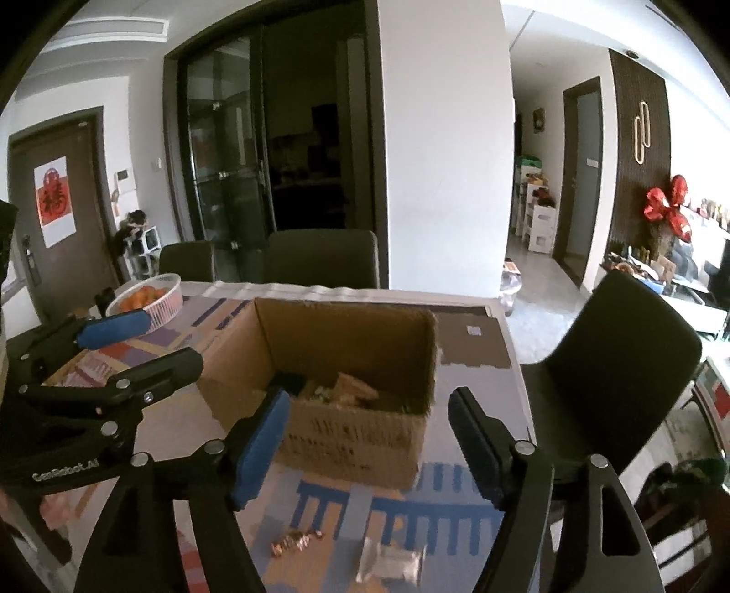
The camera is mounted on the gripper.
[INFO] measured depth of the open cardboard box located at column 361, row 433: 21 centimeters
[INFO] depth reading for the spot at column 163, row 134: 130 centimeters
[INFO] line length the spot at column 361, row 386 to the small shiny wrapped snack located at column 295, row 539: 21 centimeters
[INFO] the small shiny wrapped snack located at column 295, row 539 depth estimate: 21 centimeters
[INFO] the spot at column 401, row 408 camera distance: 36 centimeters
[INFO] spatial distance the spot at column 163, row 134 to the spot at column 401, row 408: 229 centimeters
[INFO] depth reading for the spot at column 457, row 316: 58 centimeters
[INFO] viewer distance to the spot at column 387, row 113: 106 centimeters
